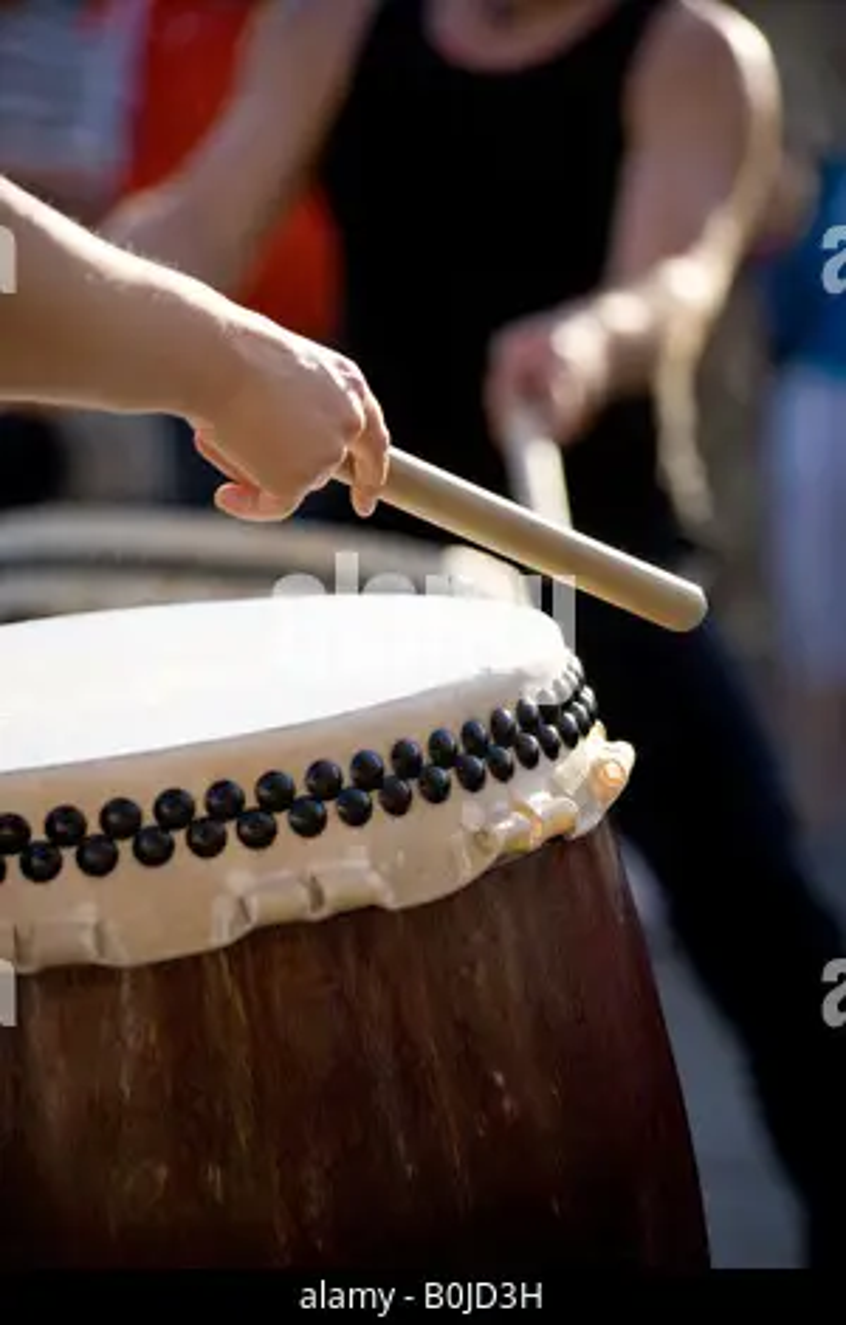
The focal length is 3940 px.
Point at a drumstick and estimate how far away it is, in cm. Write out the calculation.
Position in the image: (540, 542)
Opposite edges: (345, 469), (703, 615)
Size in pixels = √((703 - 345)² + (615 - 469)²) = 387 px
Actual size ≈ 22.0 cm
Depth = focal length × actual size / size in pixels = 3940 × 22.0 / 387 = 224.0 cm
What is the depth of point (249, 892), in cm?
209.2
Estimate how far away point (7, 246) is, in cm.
199.2
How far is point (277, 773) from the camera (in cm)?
210.5
